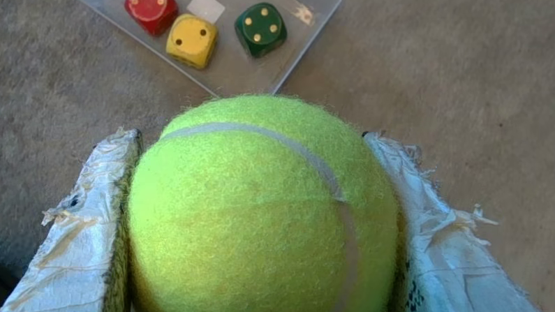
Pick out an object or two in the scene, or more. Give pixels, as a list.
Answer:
- tennis ball (255, 234)

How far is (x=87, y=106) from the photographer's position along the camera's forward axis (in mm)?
554

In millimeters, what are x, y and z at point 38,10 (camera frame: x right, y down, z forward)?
(-311, -191, 548)

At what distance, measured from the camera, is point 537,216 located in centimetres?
63.2

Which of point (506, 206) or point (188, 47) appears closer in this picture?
point (188, 47)

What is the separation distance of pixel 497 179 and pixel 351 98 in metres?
0.218

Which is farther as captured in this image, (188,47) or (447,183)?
(447,183)

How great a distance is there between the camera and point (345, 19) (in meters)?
0.595

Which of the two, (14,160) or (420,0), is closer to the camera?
(14,160)

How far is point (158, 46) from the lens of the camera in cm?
55.4

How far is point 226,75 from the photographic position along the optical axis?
57.5cm

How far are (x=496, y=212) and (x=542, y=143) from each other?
0.107m

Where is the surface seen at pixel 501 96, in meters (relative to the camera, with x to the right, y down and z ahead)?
(0.282, -0.075, 0.623)

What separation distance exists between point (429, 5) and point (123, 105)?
41.2 centimetres

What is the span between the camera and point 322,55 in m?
0.591

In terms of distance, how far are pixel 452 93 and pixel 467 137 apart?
0.060 m

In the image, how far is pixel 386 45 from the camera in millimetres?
602

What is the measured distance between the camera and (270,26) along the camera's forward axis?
1.731 ft
